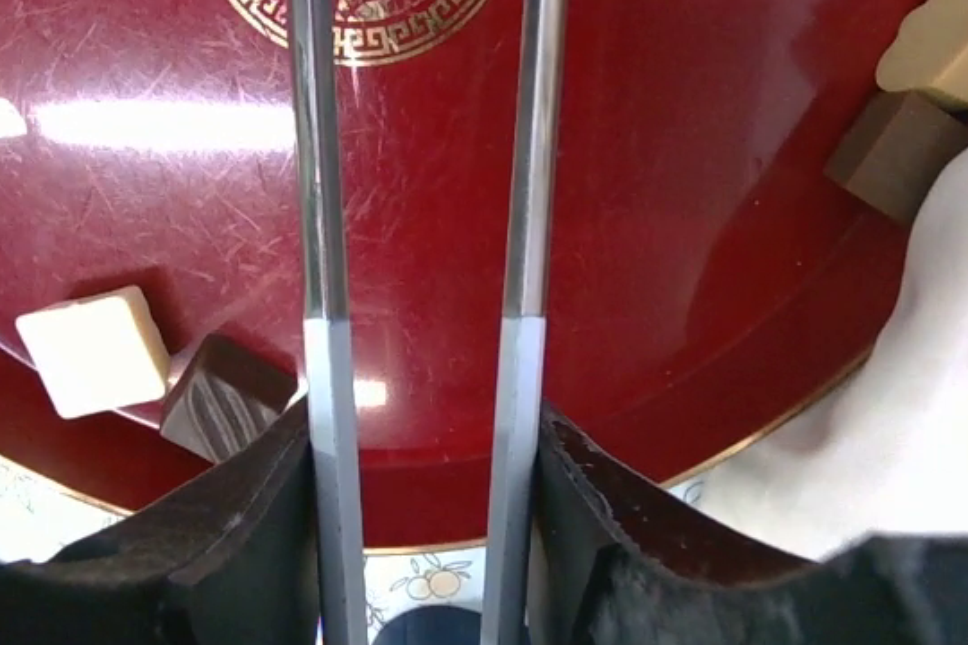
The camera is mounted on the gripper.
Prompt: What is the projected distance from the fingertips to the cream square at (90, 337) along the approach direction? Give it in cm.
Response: 2.7

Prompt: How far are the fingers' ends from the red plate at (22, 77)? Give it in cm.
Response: 11.6

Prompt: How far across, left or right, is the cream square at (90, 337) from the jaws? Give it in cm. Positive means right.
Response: -7.7

